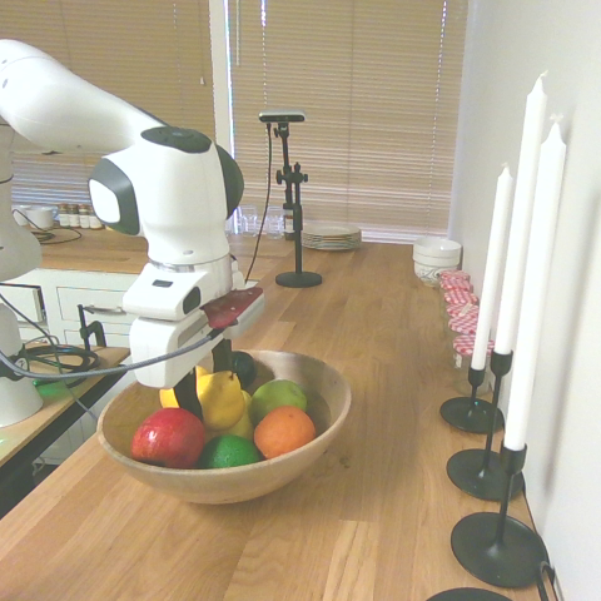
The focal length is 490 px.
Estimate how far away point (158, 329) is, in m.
0.49
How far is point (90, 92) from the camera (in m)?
0.64
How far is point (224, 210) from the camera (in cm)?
53.1
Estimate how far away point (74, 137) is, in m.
0.65
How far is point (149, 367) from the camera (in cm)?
50.0
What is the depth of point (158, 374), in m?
0.50
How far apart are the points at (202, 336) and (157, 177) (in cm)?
18.8
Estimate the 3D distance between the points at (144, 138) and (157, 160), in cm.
2.7
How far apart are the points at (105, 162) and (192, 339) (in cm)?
21.5
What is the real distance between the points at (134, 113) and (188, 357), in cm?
36.0
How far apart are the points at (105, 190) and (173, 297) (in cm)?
14.0
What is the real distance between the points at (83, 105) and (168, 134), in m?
0.25
